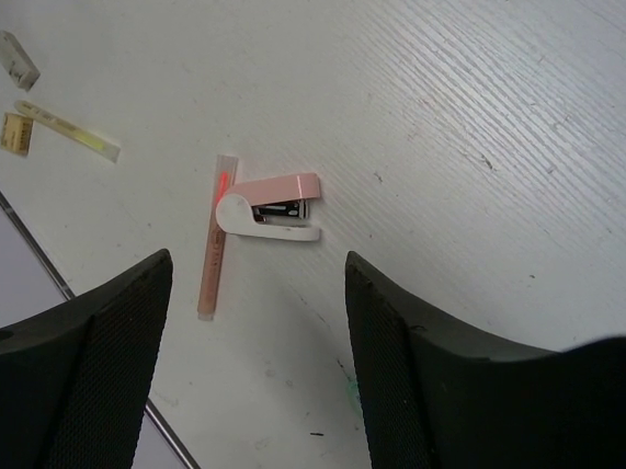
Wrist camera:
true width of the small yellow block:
0.9 inches
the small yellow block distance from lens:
14.6 inches
